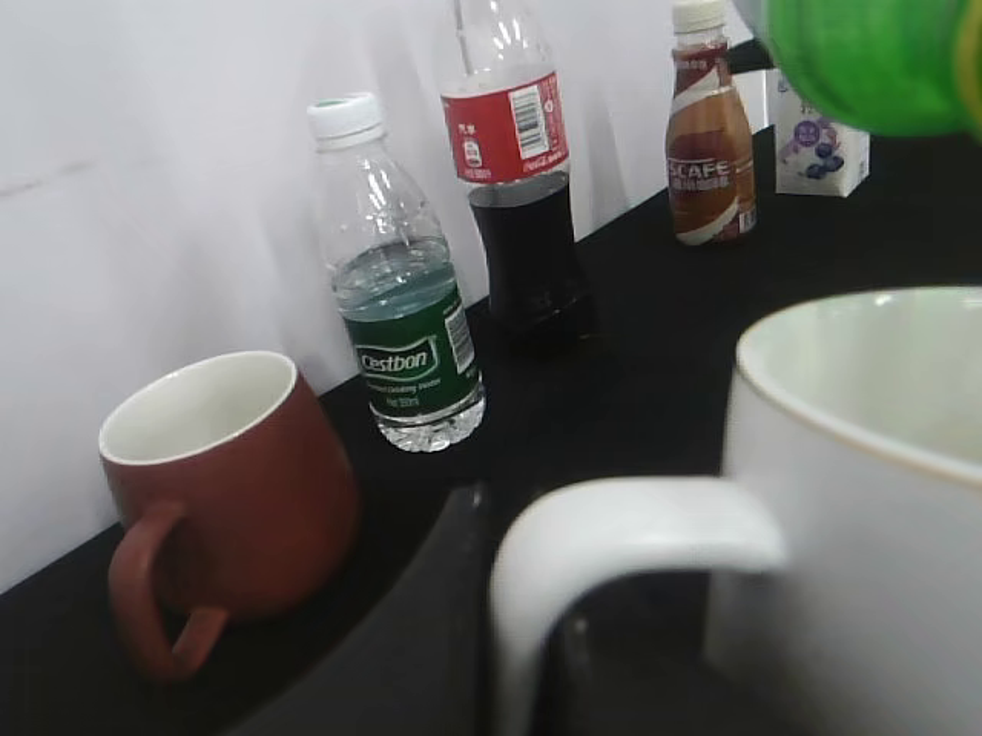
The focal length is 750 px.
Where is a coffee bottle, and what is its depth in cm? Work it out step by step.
Location: (708, 129)
Edges: (668, 124), (747, 118)
Size in pixels = sqrt((747 - 668)**2 + (124 - 118)**2) = 79 px
Actual size ~ 4.7 cm
Distance from the camera = focal length * actual size / size in pixels = 750 * 4.7 / 79 = 44.6 cm
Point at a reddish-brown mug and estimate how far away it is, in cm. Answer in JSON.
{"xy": [223, 489], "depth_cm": 24.8}
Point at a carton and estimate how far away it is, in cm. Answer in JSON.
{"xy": [821, 144], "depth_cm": 50.2}
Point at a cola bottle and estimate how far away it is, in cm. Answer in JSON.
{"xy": [514, 170], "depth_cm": 35.4}
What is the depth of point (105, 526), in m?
0.359
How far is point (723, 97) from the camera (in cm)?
44.9
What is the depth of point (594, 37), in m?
0.523
